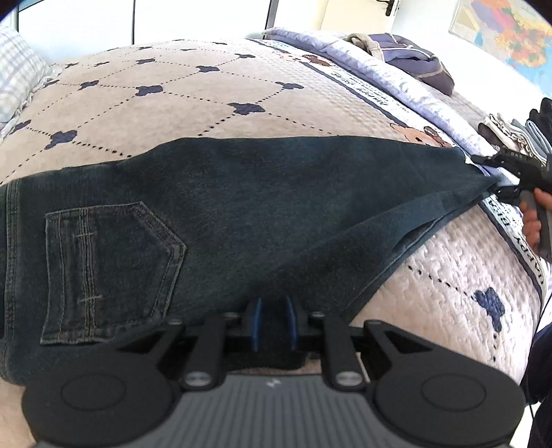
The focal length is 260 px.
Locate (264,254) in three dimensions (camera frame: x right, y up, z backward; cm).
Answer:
(-0.6, -0.9, -18.7)

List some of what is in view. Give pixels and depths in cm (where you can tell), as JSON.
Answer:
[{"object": "quilted bed", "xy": [172, 103], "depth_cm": 36.8}, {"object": "map", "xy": [510, 31]}, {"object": "checked pillow", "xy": [17, 75]}]

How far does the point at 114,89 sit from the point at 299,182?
1.580ft

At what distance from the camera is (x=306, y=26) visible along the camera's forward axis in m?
1.932

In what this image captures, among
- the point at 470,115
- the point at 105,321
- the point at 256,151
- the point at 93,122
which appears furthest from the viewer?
the point at 470,115

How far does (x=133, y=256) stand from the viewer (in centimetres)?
16.1

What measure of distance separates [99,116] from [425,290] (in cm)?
51.9

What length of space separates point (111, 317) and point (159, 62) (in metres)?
0.719

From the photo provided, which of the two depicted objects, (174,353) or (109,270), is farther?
(109,270)

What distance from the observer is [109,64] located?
1.744ft

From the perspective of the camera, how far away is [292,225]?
0.681 ft

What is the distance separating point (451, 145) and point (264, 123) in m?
0.474

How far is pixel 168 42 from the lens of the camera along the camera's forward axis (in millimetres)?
759

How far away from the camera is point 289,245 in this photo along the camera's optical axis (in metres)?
0.196

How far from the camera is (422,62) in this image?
2.138 feet

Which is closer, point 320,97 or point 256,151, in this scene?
point 256,151

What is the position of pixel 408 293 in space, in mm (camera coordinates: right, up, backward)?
(123, -47, -208)

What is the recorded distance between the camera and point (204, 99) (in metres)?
0.390
